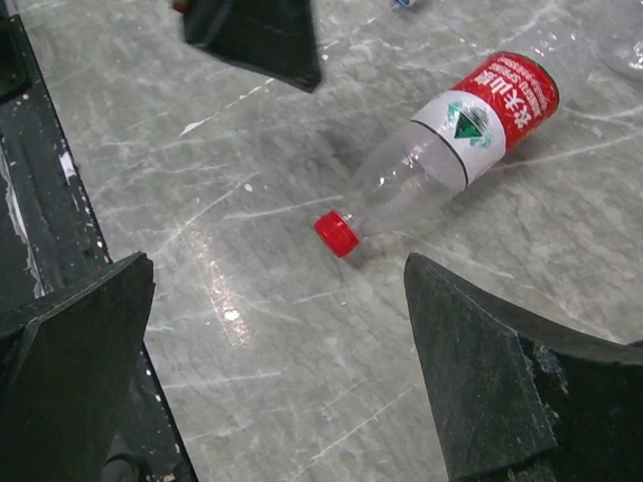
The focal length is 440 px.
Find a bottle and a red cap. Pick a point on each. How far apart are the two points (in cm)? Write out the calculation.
Bottle: pixel (453, 140), depth: about 28.9 cm
Red cap: pixel (341, 238), depth: about 30.1 cm
Offset in the image plane: about 9.7 cm
Depth offset = 30.1 - 28.9 = 1.2 cm
Straight-line distance = sqrt(offset in the image plane^2 + depth offset^2) = sqrt(9.7^2 + 1.2^2) = 9.8 cm
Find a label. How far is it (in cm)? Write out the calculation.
Position in the image: (506, 98)
Edge pixels: (447, 145), (542, 68)
Apparent size = sqrt((542 - 447)^2 + (145 - 68)^2) = 122 px
True size: about 8.5 cm
Distance from the camera = focal length * true size / apparent size = 440 * 8.5 / 122 = 30.7 cm
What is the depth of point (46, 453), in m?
0.088
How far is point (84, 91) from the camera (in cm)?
45.1
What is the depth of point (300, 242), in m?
0.350
